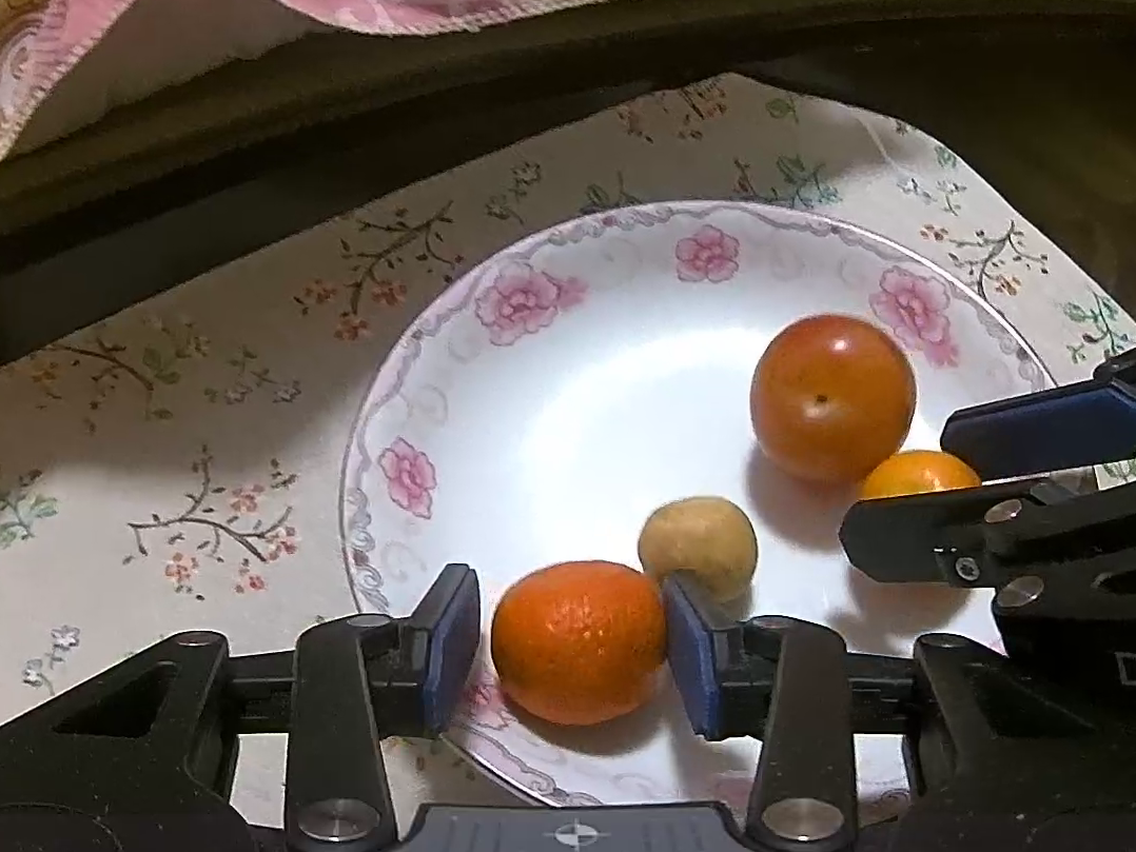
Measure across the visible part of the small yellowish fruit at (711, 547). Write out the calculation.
True size ≈ 2.6 cm
Edge pixels: (644, 525), (757, 563)
Size in pixels = √((757 - 644)² + (563 - 525)²) = 119 px
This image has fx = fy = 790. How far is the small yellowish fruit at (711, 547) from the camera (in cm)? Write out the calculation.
Distance = focal length × true size / size in pixels = 790 × 2.6 / 119 = 17.3 cm
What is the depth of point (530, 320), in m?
0.22
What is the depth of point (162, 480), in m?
0.22
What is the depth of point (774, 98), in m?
0.26
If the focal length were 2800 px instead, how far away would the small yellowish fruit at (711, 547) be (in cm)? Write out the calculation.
Distance = focal length × true size / size in pixels = 2800 × 2.6 / 119 = 61.2 cm
